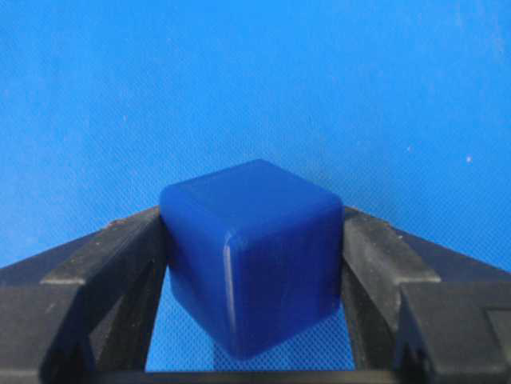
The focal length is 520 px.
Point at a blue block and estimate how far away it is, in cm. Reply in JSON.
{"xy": [254, 231], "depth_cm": 11.7}
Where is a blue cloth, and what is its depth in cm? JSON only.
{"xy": [375, 99], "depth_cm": 19.2}
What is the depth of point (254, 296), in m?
0.12
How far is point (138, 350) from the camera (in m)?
0.13
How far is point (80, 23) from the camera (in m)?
0.21
